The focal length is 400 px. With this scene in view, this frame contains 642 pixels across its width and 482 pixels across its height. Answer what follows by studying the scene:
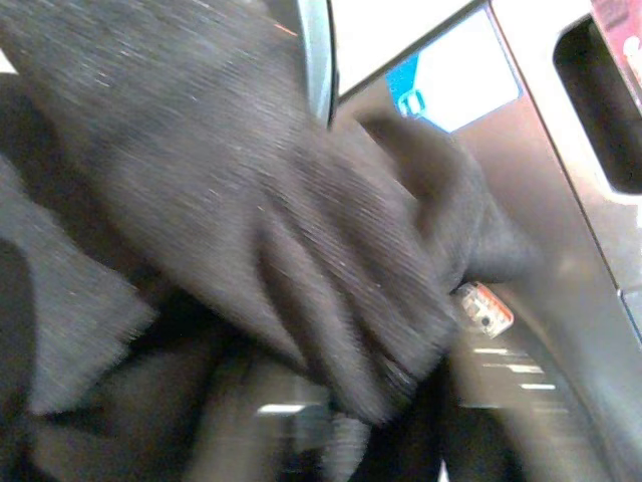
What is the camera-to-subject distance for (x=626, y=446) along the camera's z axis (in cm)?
21.3

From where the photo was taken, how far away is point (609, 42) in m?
0.204

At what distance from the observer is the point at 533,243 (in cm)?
23.4

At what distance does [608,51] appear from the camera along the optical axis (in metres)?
0.204

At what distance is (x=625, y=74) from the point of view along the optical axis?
0.201m

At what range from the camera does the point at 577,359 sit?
0.225 metres

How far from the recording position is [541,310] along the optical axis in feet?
0.767
